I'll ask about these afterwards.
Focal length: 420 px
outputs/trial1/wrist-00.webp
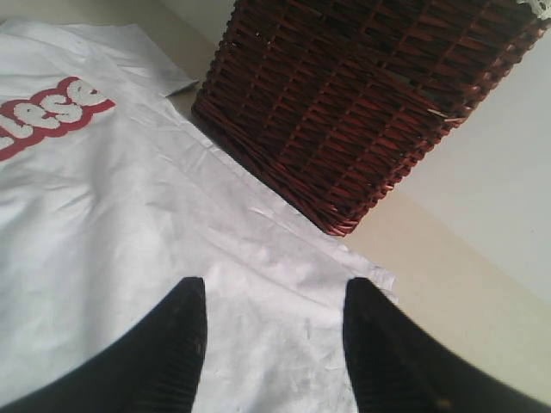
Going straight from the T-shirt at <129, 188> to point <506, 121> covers forty-eight centimetres.
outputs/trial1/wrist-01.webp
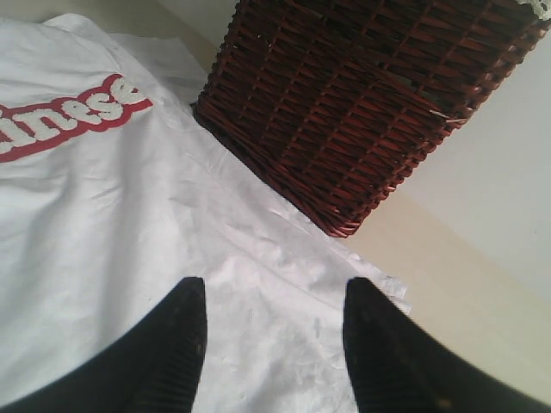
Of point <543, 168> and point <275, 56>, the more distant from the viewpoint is point <543, 168>.
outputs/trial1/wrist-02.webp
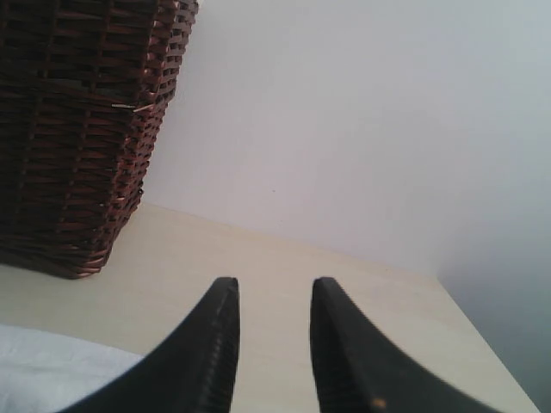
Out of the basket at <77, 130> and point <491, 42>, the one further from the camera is point <491, 42>.
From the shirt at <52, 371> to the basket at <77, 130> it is twenty-one centimetres.
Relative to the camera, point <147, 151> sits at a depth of fifty-three centimetres.
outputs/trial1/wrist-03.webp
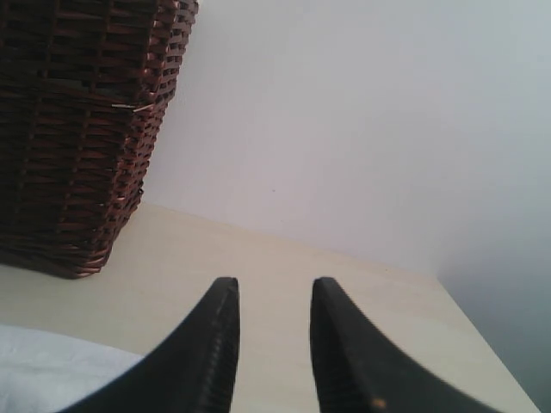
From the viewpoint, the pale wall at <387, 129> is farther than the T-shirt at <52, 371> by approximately thirty-two centimetres.
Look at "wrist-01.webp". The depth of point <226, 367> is thirty-three centimetres.
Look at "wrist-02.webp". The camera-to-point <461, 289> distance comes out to seventy-seven centimetres.
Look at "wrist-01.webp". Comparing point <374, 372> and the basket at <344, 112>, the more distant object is the basket at <344, 112>.
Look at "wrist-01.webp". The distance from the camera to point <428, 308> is fifty centimetres.
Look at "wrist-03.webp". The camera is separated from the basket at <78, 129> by forty-one centimetres.
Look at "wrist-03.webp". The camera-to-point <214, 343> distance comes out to eight centimetres.
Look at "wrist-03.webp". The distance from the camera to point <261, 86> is sixty-two centimetres.
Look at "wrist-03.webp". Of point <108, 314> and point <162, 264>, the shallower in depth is point <108, 314>.
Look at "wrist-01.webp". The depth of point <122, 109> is fifty centimetres.
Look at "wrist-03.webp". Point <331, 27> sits sixty centimetres from the camera.
